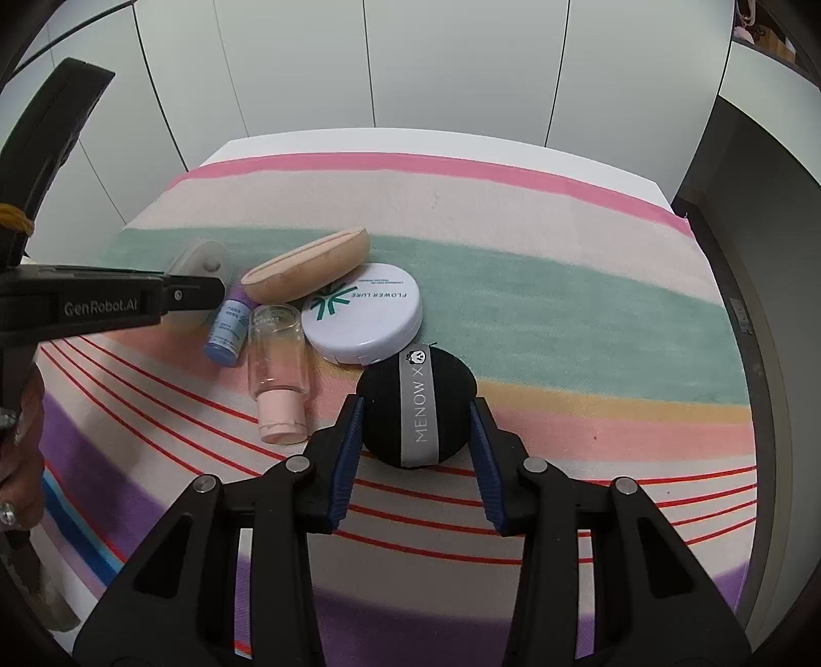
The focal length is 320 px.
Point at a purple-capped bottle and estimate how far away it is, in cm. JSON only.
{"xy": [229, 329], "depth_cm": 14.1}
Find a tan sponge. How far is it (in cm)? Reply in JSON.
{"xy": [308, 272], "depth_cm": 13.3}
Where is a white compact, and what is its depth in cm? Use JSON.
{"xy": [365, 313], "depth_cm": 13.4}
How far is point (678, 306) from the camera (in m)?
0.159
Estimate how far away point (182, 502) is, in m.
0.052
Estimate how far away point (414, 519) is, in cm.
10.9
